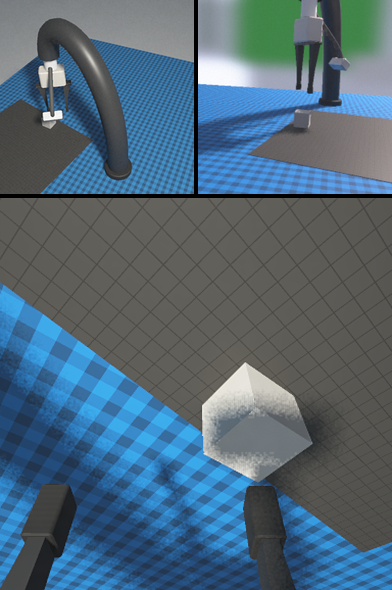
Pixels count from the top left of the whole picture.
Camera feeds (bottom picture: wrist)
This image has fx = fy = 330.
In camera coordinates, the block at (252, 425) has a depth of 15.1 centimeters.
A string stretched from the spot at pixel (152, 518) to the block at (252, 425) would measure 15.8 centimeters.
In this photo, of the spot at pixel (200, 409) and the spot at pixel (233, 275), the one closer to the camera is the spot at pixel (233, 275).
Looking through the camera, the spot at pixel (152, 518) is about 26.7 centimeters away.
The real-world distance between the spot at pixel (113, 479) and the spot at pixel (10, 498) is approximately 8.7 centimeters.
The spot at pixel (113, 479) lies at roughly 23.6 centimeters from the camera.
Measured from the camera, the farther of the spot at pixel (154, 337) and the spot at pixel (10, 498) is the spot at pixel (10, 498).
